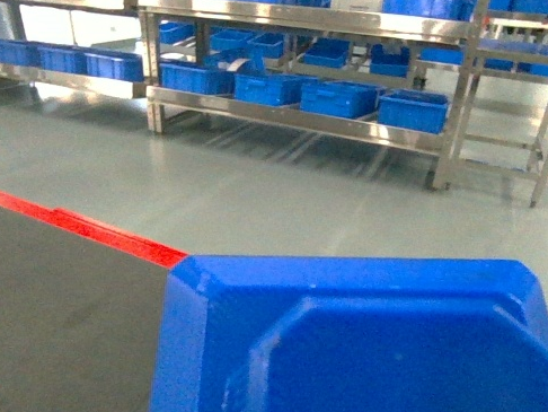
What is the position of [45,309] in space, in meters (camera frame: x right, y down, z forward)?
(-0.209, 0.095, 0.415)

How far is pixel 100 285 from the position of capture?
1.487 feet

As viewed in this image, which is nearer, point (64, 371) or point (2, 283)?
point (64, 371)

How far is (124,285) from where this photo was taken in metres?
0.455

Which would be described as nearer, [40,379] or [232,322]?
[232,322]

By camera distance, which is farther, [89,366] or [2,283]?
[2,283]

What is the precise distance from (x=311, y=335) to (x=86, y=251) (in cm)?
49.5

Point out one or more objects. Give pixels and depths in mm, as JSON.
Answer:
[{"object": "dark belt", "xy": [14, 332], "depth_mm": 387}]

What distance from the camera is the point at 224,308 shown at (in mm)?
74

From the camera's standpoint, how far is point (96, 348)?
1.228 ft

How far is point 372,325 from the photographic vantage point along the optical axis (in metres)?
0.066

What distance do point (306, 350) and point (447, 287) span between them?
0.026 metres

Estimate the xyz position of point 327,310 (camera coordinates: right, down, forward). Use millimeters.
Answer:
(8, 15, 65)

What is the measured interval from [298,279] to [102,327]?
0.370 meters

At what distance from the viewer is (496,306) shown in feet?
0.223

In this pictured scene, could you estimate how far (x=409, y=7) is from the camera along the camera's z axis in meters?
2.296

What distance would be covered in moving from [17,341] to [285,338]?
393mm

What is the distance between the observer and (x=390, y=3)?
233.0cm
